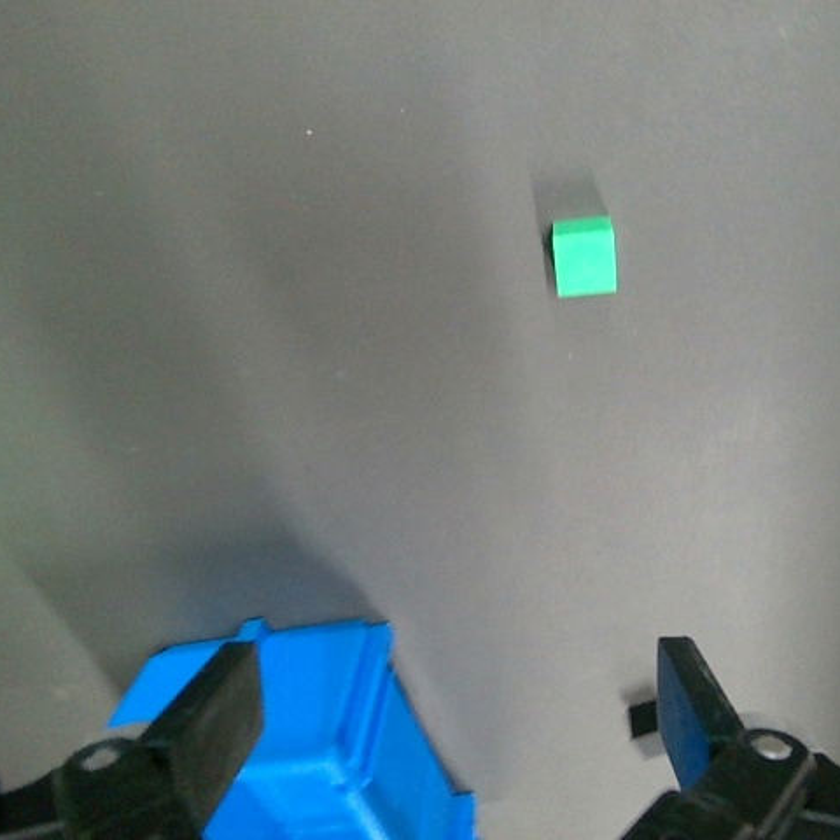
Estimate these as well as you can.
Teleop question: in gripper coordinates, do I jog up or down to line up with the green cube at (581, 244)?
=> up
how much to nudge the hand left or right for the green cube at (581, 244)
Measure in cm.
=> right 5.4 cm
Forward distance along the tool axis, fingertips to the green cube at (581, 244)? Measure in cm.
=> 23.8 cm
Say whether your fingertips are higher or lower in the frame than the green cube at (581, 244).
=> lower
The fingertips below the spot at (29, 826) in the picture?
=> no
